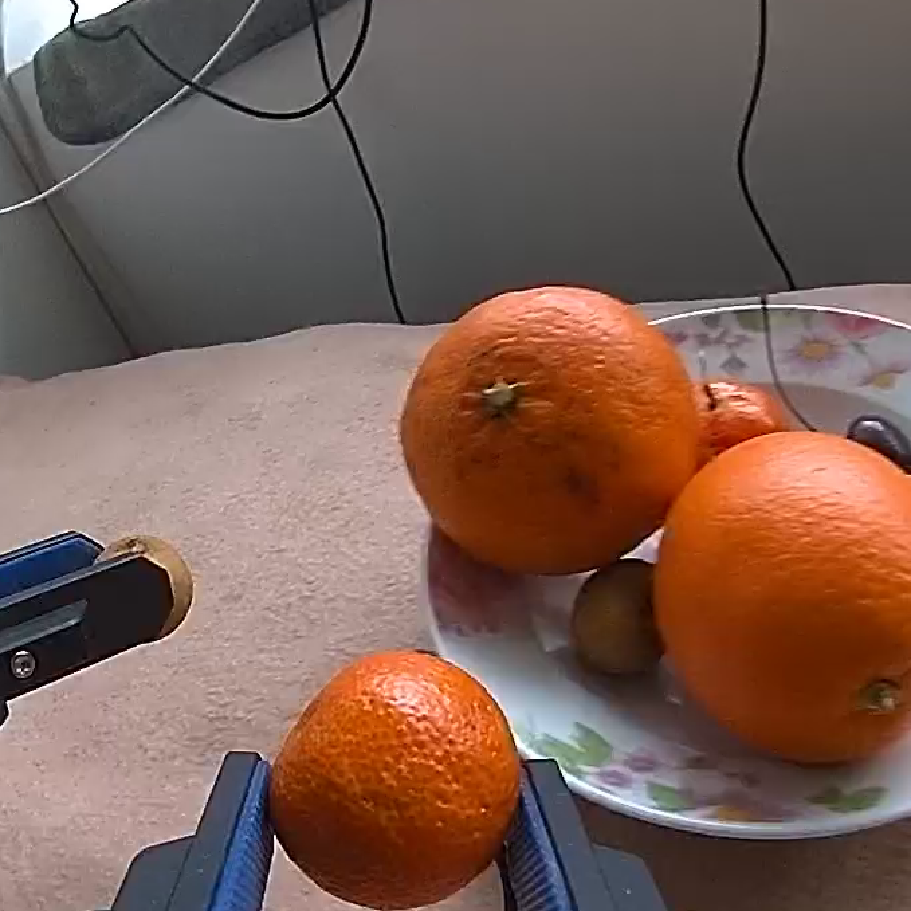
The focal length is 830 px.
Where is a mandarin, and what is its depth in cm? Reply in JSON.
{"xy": [396, 778], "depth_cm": 10.1}
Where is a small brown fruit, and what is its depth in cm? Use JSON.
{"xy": [613, 617], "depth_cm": 18.9}
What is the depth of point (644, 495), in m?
0.179
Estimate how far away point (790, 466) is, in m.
0.142
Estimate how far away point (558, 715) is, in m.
0.179
